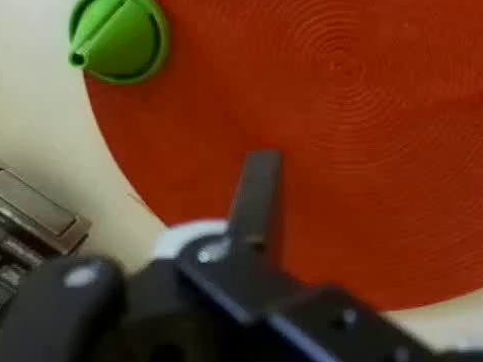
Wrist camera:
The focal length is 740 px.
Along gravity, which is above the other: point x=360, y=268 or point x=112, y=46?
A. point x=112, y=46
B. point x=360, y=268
A
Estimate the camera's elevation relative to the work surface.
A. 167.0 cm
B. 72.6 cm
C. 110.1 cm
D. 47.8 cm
D
